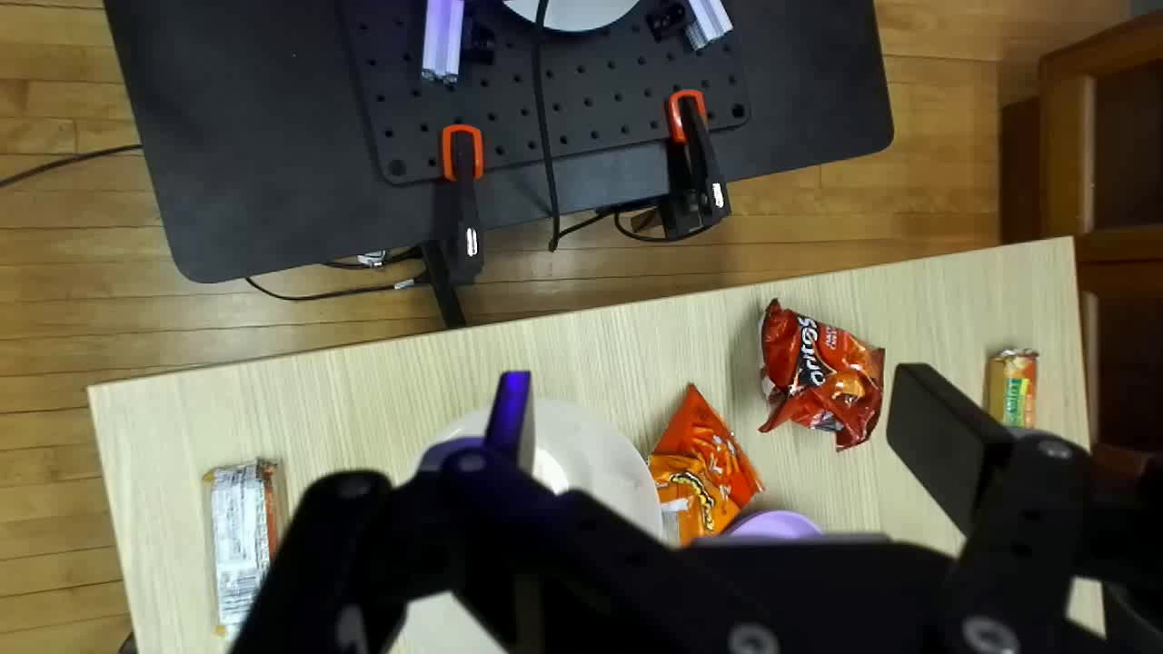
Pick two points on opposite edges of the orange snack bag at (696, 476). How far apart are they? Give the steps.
True size ≈ 9.9 cm
Endpoints: (666, 430), (727, 525)
Size in the image = √((727 - 666)² + (525 - 430)²) = 113 px
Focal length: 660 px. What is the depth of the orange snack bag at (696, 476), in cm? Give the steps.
Depth = focal length · true size / size in the image = 660 · 9.9 / 113 = 57.8 cm
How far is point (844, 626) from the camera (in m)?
0.078
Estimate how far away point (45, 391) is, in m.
1.063
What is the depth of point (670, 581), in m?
0.077
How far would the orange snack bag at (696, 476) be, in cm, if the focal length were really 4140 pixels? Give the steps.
Depth = focal length · true size / size in the image = 4140 · 9.9 / 113 = 362.7 cm
